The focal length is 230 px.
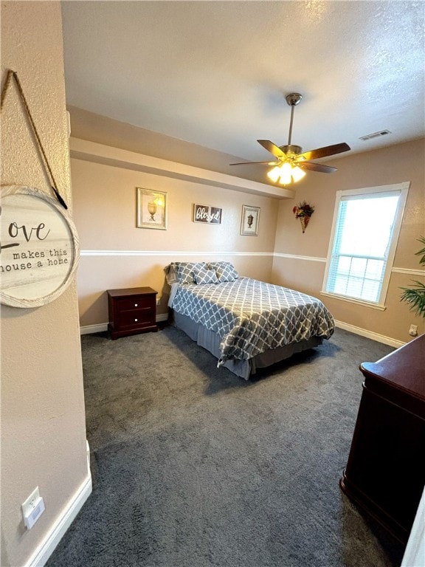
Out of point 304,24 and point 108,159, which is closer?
point 304,24

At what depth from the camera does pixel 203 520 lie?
1.17 metres

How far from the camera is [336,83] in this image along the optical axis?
1.98 meters

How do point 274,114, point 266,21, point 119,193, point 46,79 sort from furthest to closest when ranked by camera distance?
point 119,193
point 274,114
point 266,21
point 46,79

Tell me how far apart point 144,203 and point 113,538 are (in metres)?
3.27

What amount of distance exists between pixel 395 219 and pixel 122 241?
3790 mm

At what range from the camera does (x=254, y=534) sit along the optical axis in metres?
1.13

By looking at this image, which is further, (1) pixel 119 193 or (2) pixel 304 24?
(1) pixel 119 193

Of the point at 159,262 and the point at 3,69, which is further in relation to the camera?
the point at 159,262

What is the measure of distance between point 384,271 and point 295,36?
9.81 feet

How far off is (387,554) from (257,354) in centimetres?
140

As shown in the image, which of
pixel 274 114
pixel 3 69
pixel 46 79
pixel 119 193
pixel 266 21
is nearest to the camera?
pixel 3 69

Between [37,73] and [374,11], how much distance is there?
1895mm

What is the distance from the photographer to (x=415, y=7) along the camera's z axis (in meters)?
1.34

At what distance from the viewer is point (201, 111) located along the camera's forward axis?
8.19 feet

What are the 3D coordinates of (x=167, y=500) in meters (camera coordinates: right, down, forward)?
(-0.24, 1.17, 1.25)

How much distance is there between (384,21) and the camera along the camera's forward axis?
4.69ft

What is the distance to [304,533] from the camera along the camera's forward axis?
3.74ft

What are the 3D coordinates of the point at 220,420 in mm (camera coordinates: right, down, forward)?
(61, 1070, 1805)

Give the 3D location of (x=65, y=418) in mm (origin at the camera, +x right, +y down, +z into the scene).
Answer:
(-661, 608, 1037)

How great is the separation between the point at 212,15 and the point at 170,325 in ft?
10.7

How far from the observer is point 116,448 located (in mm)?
1527

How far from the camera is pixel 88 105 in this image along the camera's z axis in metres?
2.46
